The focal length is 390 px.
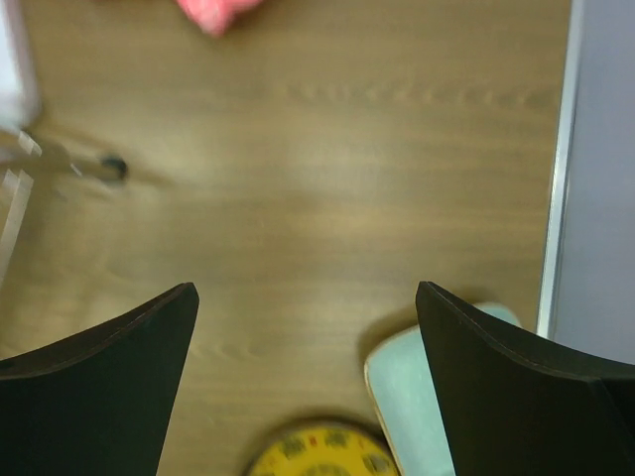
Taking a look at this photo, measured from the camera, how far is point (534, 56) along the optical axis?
0.317 metres

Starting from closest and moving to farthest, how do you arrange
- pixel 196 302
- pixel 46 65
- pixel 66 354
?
pixel 66 354 → pixel 196 302 → pixel 46 65

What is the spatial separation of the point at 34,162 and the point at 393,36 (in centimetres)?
30.6

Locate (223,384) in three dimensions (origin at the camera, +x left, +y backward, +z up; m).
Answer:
(0.084, -0.336, -0.125)

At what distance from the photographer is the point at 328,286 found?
0.330 metres

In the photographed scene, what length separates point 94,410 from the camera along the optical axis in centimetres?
8.2

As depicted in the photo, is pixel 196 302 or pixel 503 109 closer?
pixel 196 302

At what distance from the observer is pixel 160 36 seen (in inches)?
11.92

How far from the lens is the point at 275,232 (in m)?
0.324

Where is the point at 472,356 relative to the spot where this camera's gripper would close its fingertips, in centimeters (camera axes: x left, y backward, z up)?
(-4.3, 5.4, -0.9)

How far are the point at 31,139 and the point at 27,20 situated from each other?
8.9 centimetres

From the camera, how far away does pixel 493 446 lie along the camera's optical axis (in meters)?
0.084

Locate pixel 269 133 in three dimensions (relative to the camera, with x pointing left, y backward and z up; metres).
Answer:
(0.041, -0.315, 0.086)

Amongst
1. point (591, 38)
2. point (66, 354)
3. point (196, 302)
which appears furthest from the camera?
point (591, 38)

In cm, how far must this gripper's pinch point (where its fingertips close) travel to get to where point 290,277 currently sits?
18.0

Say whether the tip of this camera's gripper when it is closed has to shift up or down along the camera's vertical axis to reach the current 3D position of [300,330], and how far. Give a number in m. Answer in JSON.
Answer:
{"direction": "down", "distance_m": 0.058}

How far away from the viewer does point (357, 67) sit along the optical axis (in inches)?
12.28

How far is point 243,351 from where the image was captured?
0.334 meters

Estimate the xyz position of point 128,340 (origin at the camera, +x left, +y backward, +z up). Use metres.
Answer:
(0.048, -0.097, -0.025)

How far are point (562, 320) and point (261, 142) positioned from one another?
0.991 ft

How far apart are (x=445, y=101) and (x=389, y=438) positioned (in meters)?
0.279

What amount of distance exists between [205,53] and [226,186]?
0.348ft

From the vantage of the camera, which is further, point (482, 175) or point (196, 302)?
point (482, 175)

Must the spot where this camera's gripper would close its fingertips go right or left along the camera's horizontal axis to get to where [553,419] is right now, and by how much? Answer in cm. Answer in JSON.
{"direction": "right", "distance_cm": 4.4}

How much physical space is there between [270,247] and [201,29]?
181mm

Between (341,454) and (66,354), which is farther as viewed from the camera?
(341,454)

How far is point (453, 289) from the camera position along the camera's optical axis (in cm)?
33.4
